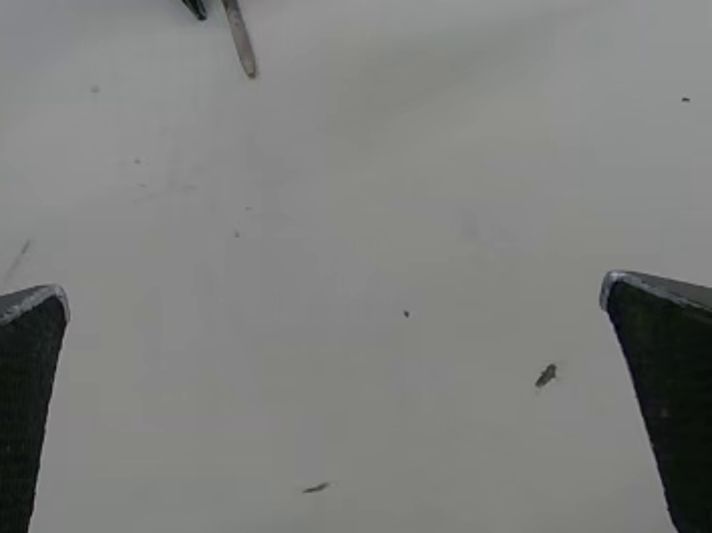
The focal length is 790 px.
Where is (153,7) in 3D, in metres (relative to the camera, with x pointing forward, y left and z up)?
(0.295, 0.078, 0.100)

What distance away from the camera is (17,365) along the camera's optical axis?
7.9cm

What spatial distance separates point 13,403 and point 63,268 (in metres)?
0.159

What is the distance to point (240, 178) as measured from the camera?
0.795 feet

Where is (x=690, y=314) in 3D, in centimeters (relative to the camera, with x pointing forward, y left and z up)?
(8.8, -3.5, -0.5)

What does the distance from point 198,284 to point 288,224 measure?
32 millimetres

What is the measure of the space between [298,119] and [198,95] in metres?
0.039

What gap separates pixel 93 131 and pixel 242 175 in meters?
0.059

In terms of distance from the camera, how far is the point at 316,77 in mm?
265

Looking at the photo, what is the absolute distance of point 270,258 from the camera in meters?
0.223

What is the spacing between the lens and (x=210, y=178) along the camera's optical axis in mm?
243

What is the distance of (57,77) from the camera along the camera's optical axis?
276 millimetres

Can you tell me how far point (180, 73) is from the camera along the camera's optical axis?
0.893ft

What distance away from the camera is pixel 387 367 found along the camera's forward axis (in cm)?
20.0

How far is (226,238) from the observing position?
229 mm

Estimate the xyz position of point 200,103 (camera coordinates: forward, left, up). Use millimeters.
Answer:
(263, 53, 56)
